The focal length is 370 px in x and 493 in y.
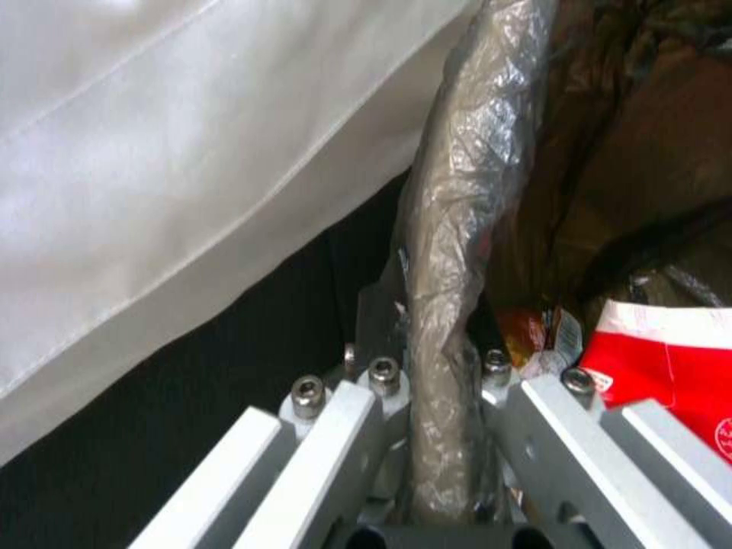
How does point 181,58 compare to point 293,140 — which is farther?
point 293,140

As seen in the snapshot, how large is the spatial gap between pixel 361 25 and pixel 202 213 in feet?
0.204

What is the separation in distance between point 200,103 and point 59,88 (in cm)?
2.7

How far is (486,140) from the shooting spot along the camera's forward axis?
0.086 metres

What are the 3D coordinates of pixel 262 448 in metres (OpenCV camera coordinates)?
(-0.020, 0.025, 0.072)

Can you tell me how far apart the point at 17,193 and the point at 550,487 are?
0.123 meters

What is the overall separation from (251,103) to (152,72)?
2.3 centimetres

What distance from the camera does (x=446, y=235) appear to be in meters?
0.086

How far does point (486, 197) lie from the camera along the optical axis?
0.283 ft

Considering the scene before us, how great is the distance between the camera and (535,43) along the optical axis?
88mm

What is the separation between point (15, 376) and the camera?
10.6cm

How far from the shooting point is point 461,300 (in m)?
0.084

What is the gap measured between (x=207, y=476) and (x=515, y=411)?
0.214 feet

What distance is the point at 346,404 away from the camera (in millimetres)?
79

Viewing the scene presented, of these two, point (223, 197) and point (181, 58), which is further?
point (223, 197)

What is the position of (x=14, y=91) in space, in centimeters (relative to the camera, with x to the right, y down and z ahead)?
(-6.8, -2.7, 7.1)

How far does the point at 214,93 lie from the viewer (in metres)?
0.090

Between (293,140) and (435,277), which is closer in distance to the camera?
(435,277)

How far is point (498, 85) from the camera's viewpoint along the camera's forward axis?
8.7cm

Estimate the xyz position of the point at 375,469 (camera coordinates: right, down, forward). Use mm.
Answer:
(2, 33, 85)
